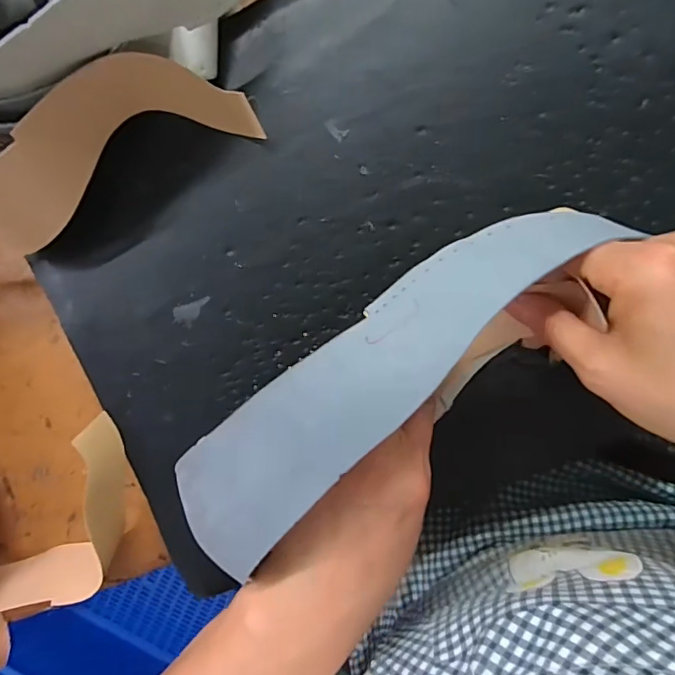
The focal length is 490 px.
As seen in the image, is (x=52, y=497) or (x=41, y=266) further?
(x=52, y=497)

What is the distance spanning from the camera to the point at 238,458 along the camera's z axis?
0.22m

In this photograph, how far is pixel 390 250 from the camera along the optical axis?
0.29m

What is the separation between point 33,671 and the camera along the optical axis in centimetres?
99.5

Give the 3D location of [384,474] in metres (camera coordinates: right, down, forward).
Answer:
(0.023, 0.067, 0.238)

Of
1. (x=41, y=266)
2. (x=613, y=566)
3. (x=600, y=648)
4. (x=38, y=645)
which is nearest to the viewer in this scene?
(x=600, y=648)

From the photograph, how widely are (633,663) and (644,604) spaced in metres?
0.04

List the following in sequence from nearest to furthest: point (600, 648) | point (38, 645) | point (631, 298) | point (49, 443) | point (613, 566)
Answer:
point (600, 648) < point (631, 298) < point (613, 566) < point (49, 443) < point (38, 645)

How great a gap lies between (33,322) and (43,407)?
0.198ft

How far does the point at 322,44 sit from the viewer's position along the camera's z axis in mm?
278

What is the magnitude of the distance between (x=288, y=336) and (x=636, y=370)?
179 mm

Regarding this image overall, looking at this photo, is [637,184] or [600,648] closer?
[600,648]

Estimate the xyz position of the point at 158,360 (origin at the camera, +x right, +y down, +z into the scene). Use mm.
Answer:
(-113, 15, 304)

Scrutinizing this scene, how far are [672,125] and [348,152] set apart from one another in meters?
0.17

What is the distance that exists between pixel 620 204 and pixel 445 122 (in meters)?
0.11

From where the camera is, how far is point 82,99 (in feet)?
0.81

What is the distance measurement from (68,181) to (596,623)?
325 millimetres

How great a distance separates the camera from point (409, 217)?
0.28 m

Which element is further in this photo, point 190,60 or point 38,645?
point 38,645

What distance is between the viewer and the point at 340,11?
0.27 m

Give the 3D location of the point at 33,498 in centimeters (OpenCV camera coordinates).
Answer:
(-21.8, 11.6, 34.3)

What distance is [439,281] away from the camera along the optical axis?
226 mm

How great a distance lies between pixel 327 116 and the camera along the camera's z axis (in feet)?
0.92
